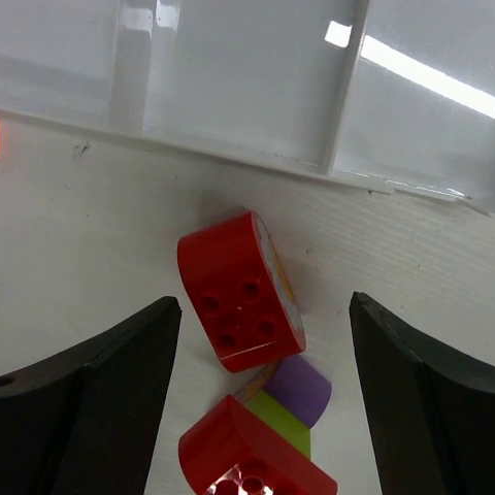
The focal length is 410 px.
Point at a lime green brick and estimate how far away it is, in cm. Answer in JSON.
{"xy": [261, 404], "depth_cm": 17.6}
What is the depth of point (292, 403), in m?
0.188
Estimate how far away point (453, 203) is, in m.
0.177
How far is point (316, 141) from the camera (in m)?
0.169
